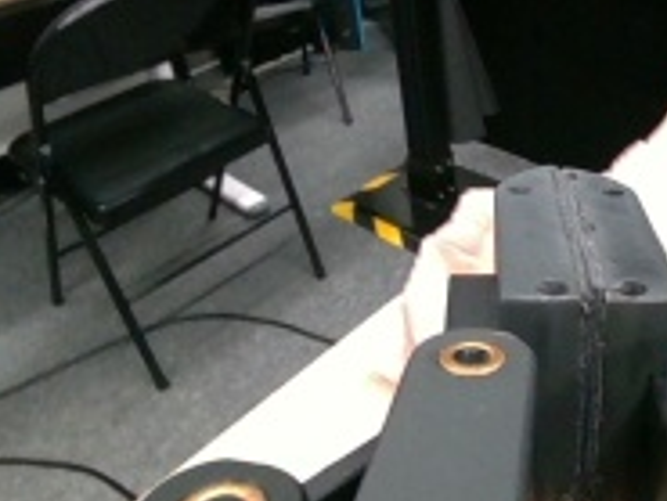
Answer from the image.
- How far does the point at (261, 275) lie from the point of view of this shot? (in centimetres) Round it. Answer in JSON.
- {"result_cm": 192}
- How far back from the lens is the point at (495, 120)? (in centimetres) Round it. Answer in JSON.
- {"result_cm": 186}
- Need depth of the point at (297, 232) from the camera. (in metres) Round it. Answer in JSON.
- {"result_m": 2.04}
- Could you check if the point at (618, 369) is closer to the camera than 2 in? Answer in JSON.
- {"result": false}
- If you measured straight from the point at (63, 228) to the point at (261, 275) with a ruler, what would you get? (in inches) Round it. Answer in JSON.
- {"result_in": 23}
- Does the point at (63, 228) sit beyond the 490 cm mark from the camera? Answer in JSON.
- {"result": false}
